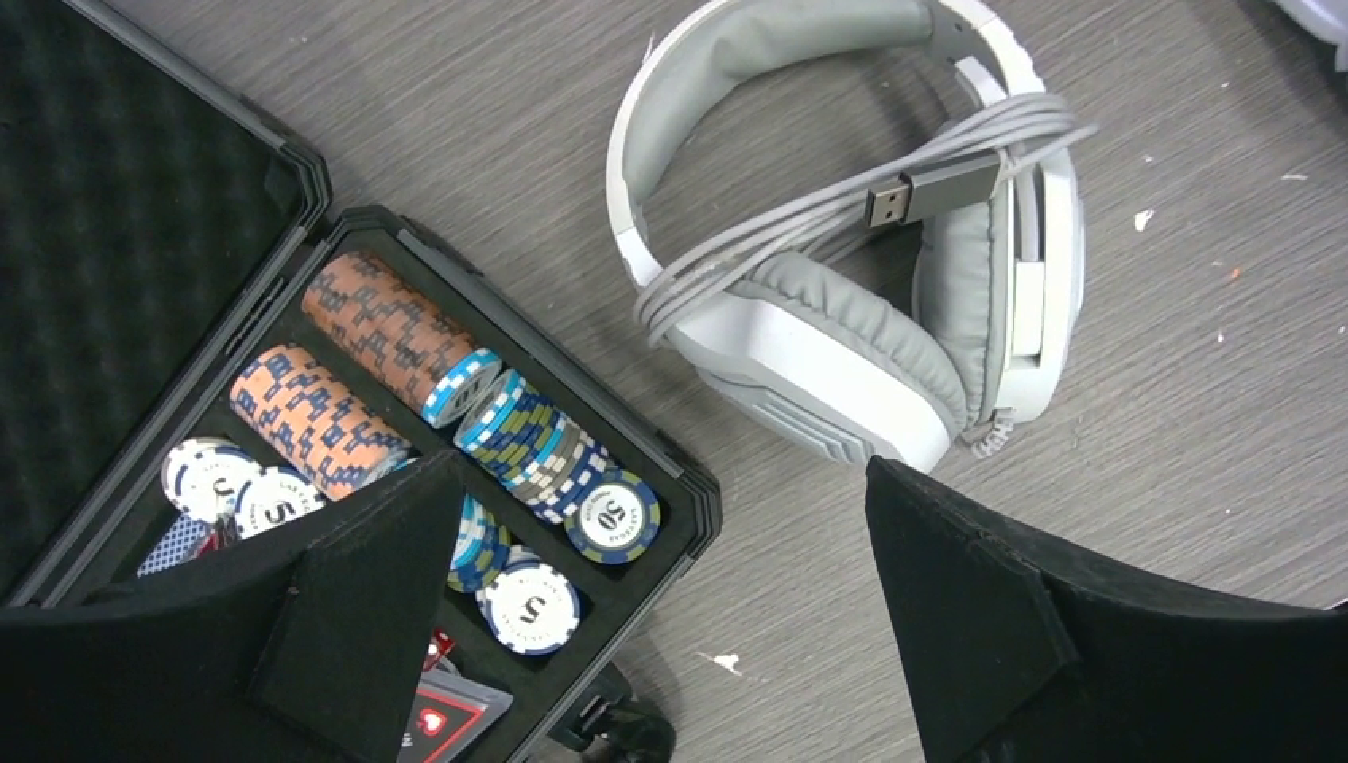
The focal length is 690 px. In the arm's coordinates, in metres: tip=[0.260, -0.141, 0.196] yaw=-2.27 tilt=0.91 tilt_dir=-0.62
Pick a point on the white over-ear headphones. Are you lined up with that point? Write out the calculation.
White over-ear headphones: at (868, 380)
Where the gripper would land if it went straight down: (705, 437)
Error right in the picture ≈ 0.059 m
Error up in the picture ≈ 0.023 m
Picture right, in the arm's axes = (cos(yaw), sin(yaw)) = (cos(-2.27), sin(-2.27)) = (-0.644, -0.765)
Picture up, in the arm's axes = (-sin(yaw), cos(yaw)) = (0.765, -0.644)
Move = error right × picture right + error up × picture up = 0.059 × (-0.644, -0.765) + 0.023 × (0.765, -0.644) = (-0.020, -0.060) m
New position = tip + move = (0.260, -0.141) + (-0.020, -0.060) = (0.240, -0.201) m
Length of the move = √((-0.020)² + (-0.060)²) = 0.063 m
Lined up (within 0.02 m)? 0.063 ≥ 0.02, so no
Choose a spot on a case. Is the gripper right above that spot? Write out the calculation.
Case: at (77, 293)
Where the gripper would land if it went straight down: (705, 437)
Error right in the picture ≈ -0.257 m
Error up in the picture ≈ 0.062 m
Picture right, in the arm's axes = (cos(yaw), sin(yaw)) = (cos(-2.27), sin(-2.27)) = (-0.644, -0.765)
Picture up, in the arm's axes = (-sin(yaw), cos(yaw)) = (0.765, -0.644)
Move = error right × picture right + error up × picture up = -0.257 × (-0.644, -0.765) + 0.062 × (0.765, -0.644) = (0.213, 0.157) m
New position = tip + move = (0.260, -0.141) + (0.213, 0.157) = (0.473, 0.016) m
Length of the move = √(0.213² + 0.157²) = 0.265 m
Lined up (within 0.02 m)? 0.265 ≥ 0.02, so no
